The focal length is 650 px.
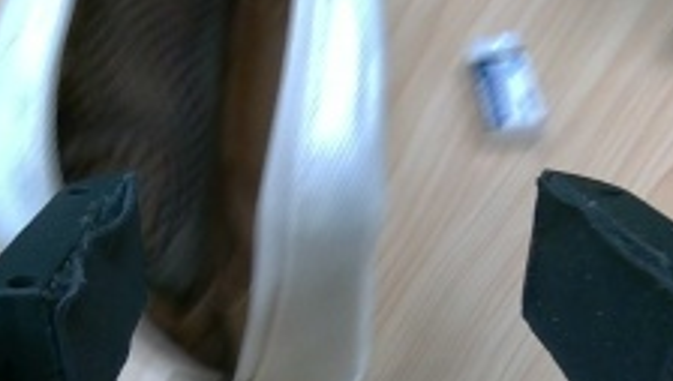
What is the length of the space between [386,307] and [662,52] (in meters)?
0.141

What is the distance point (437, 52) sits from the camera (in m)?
0.259

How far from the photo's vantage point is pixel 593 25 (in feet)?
0.847

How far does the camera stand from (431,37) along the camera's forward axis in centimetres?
26.5

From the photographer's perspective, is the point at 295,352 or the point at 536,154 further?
the point at 536,154

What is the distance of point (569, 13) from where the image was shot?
264 millimetres

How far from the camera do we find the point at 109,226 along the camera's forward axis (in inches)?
3.43

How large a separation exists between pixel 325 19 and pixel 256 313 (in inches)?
2.18

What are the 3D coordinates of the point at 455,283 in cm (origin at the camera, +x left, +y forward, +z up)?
(-3.5, 19.7, -2.8)

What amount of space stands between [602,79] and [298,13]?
0.531ft

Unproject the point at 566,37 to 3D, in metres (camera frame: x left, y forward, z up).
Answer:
(-0.086, 0.256, 0.057)

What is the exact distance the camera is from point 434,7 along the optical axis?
0.276 meters

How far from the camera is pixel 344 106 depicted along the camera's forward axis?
0.110 metres

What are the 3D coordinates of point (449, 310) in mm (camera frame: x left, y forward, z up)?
(-33, 192, -35)

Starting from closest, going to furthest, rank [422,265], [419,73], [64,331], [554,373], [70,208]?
[64,331] → [70,208] → [554,373] → [422,265] → [419,73]

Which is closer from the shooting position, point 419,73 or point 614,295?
point 614,295

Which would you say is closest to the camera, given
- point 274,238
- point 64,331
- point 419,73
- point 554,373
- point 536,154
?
point 64,331

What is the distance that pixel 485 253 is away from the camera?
20.2cm

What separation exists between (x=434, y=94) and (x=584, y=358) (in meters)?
0.163

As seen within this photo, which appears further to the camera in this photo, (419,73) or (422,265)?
(419,73)

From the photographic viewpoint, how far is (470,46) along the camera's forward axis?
0.259 metres

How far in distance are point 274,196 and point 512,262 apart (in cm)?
11.0

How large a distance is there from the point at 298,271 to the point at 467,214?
106 millimetres
